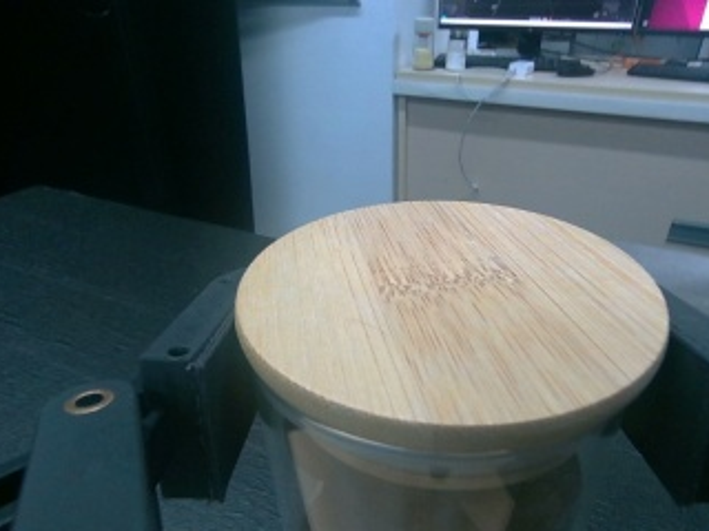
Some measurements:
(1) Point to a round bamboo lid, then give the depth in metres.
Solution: [453, 304], 0.070 meters
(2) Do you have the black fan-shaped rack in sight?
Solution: No.
